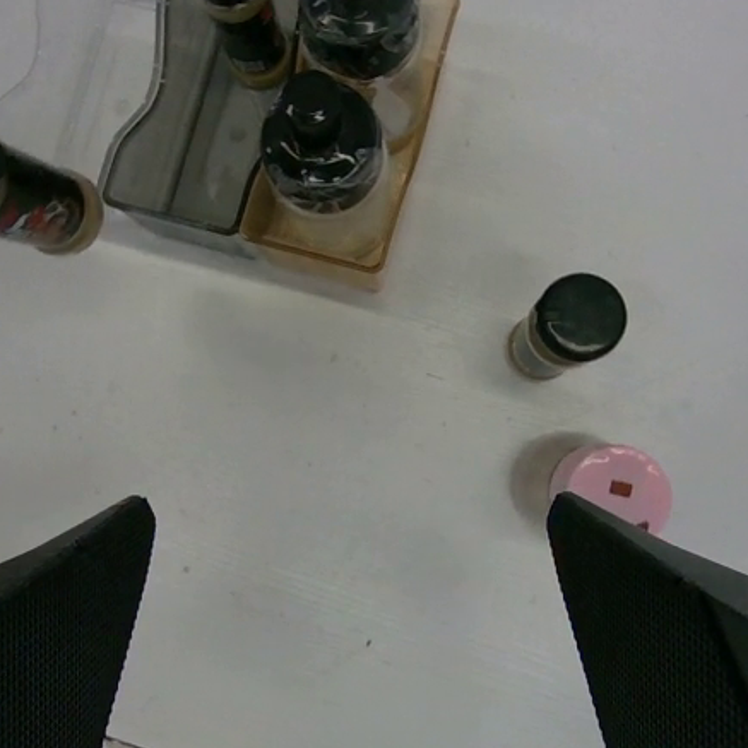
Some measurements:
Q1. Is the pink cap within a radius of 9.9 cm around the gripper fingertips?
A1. no

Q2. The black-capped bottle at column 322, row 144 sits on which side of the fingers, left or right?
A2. left

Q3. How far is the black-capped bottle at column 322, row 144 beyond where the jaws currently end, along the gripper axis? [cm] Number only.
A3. 20.2

